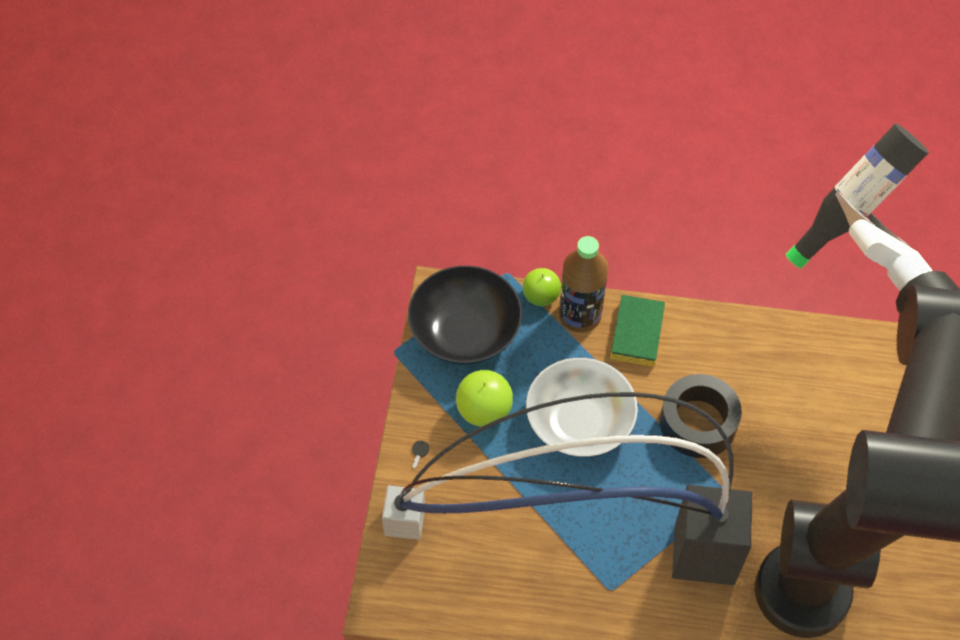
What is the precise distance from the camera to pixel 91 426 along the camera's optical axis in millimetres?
2839

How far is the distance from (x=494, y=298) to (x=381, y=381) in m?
0.823

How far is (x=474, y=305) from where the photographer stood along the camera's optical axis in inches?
83.90

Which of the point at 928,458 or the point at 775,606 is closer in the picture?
the point at 928,458

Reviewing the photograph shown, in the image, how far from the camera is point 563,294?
2.057 metres

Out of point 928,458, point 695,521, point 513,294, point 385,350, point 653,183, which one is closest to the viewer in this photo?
point 928,458

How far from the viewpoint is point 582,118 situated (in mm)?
3269

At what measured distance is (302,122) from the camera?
3.264 meters

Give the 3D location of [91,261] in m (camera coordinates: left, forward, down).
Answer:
(0.873, 3.056, -0.131)

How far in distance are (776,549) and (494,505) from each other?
44.8 cm

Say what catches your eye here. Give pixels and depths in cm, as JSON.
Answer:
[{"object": "bottle", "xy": [583, 287], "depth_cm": 200.4}]

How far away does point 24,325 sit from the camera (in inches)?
116.86

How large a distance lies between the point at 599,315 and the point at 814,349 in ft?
1.102

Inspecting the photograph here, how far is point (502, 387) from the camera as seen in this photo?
198.1 centimetres

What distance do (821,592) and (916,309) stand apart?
1.333 feet

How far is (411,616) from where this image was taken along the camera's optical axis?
6.156 feet

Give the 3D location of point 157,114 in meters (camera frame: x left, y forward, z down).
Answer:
(0.777, 3.278, -0.495)

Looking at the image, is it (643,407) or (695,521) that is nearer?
(695,521)
